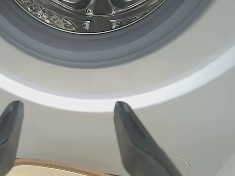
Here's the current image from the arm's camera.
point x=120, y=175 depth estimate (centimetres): 54.0
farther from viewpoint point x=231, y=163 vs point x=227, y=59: point x=231, y=163
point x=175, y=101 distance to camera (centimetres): 37.2
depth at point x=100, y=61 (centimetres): 34.9
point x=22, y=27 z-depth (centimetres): 32.1
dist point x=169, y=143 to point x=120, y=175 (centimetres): 15.8
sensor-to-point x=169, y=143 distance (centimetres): 44.4
